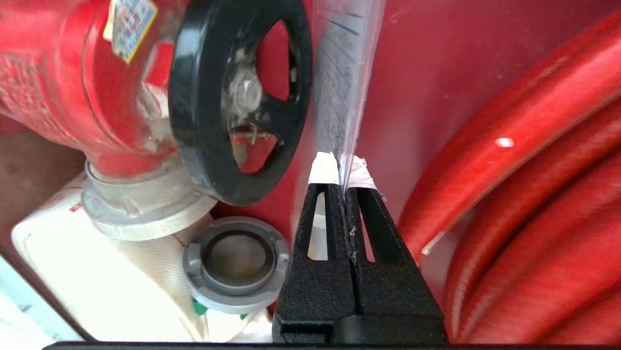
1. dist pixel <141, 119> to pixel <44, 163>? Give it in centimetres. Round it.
Close to 23 centimetres.
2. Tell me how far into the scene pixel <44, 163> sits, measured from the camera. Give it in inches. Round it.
Looks like 12 inches.
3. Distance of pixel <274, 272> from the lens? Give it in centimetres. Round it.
It's roughly 32 centimetres from the lens.
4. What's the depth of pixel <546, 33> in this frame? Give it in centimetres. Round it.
I'd estimate 17 centimetres.
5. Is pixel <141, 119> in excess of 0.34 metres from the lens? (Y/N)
N
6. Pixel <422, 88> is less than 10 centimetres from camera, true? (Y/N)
N
